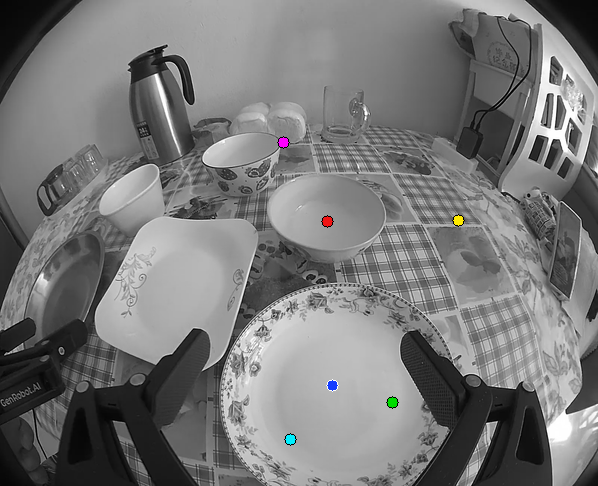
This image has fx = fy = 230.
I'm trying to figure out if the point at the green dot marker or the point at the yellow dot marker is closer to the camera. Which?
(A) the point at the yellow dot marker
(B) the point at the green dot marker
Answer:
(B) the point at the green dot marker
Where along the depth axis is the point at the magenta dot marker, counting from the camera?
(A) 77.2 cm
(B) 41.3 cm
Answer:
(B) 41.3 cm
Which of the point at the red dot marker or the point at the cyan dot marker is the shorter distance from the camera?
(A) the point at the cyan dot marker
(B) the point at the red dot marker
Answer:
(A) the point at the cyan dot marker
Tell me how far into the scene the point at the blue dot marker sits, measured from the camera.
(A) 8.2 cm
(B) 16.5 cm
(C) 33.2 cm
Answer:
(B) 16.5 cm
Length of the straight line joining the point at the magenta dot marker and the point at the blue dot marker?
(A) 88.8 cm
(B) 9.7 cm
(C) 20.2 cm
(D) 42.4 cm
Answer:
(D) 42.4 cm
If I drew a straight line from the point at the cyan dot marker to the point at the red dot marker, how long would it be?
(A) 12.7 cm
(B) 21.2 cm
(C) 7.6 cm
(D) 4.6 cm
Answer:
(B) 21.2 cm
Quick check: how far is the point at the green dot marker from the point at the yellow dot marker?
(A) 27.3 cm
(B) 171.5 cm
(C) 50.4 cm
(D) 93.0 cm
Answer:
(A) 27.3 cm
